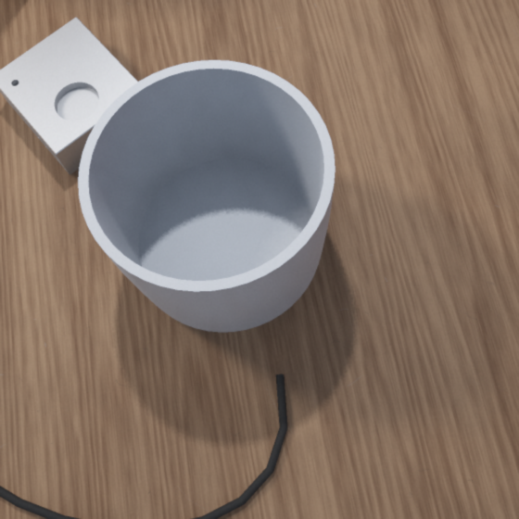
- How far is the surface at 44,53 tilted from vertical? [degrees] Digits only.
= 90
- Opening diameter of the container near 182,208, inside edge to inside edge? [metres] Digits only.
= 0.10
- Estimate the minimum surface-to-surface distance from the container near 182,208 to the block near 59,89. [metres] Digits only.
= 0.04
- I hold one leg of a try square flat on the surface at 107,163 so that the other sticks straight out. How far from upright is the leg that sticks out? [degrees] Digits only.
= 89
